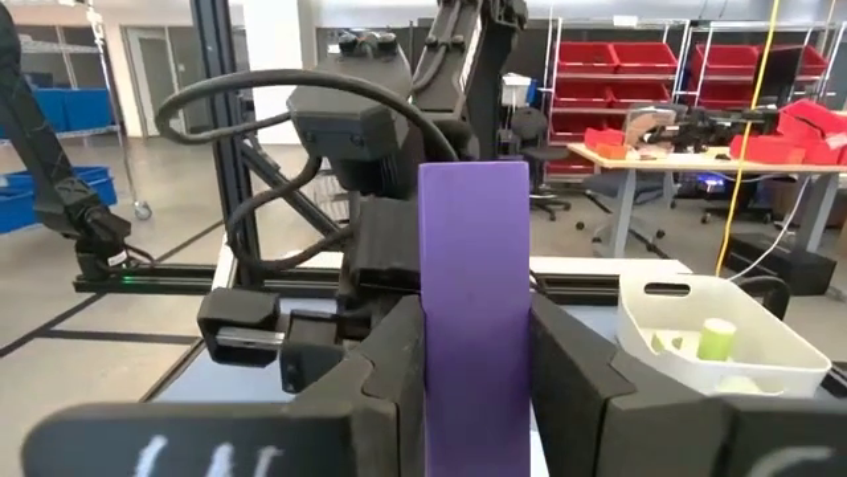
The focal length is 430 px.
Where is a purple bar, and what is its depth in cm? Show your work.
Pixel: (473, 298)
Endpoints: (425, 320), (529, 318)
Apparent size = √((529 − 425)² + (320 − 318)²) = 104 px
Actual size ≈ 2.3 cm
Distance = focal length × actual size ÷ apparent size = 430 × 2.3 ÷ 104 = 9.5 cm
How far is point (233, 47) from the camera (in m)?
0.501
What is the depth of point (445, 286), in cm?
9.0
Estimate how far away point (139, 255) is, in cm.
64.1
